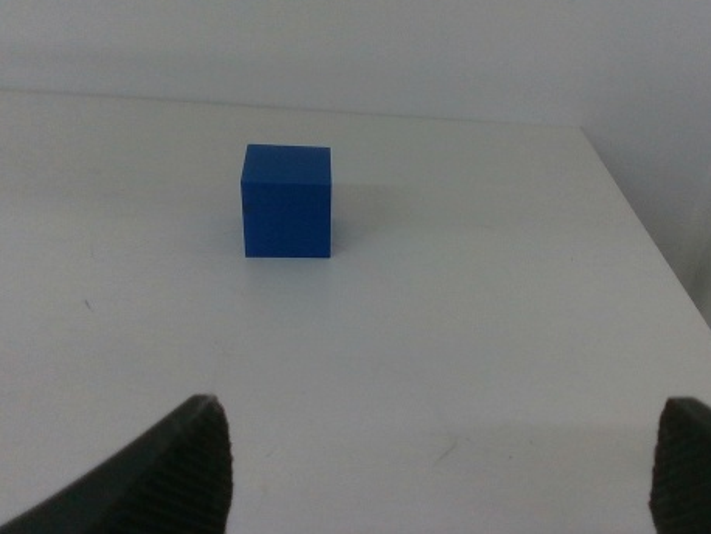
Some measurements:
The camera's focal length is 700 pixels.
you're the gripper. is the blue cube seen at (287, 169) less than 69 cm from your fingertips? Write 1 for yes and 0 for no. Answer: 1
